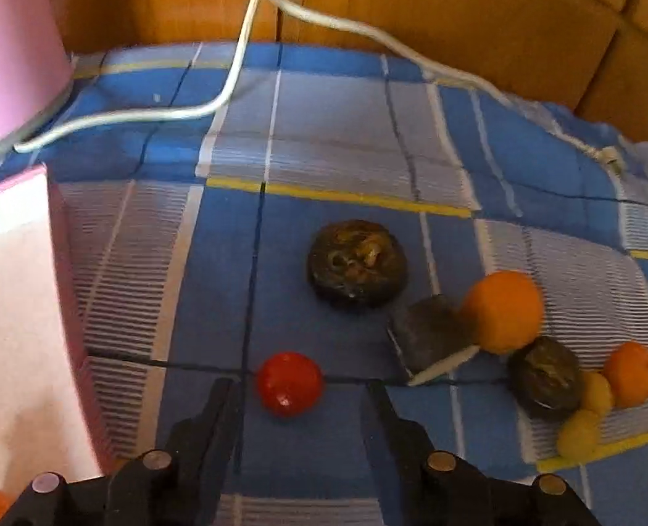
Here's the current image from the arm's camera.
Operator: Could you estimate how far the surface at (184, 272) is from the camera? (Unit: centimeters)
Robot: about 17.3cm
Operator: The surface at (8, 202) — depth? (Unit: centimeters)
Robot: about 15.7cm
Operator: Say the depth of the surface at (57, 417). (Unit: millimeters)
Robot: about 118mm
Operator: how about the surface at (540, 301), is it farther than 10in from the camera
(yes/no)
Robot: no
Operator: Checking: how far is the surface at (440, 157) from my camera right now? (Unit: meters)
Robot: about 0.262m
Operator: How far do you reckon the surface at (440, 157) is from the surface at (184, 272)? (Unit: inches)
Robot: about 7.7in
